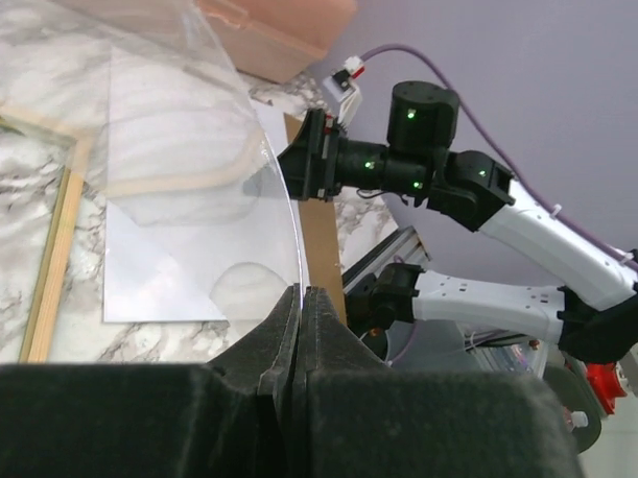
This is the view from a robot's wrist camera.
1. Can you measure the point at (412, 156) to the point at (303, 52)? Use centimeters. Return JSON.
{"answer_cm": 35.3}
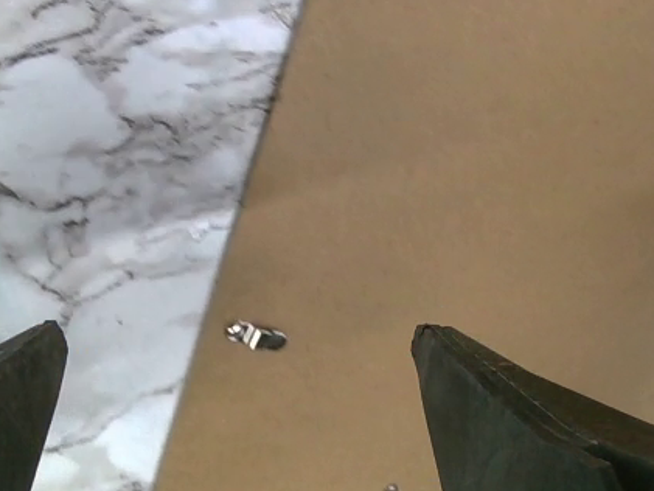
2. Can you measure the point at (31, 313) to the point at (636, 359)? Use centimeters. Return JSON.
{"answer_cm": 30.0}
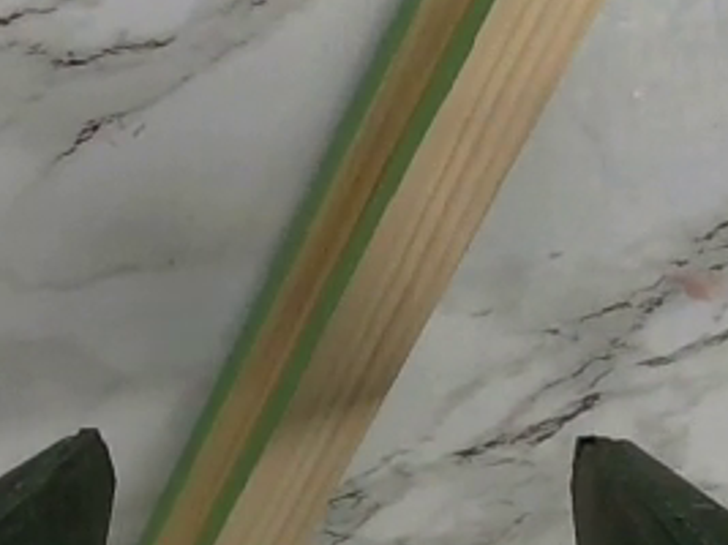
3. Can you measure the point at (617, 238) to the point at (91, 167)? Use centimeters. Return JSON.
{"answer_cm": 9.3}
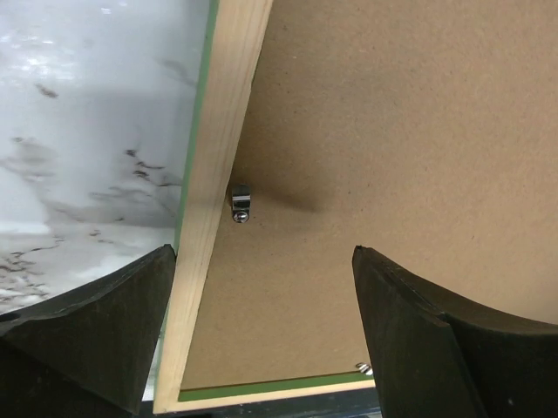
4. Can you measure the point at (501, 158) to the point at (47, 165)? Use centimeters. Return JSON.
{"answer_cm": 21.5}
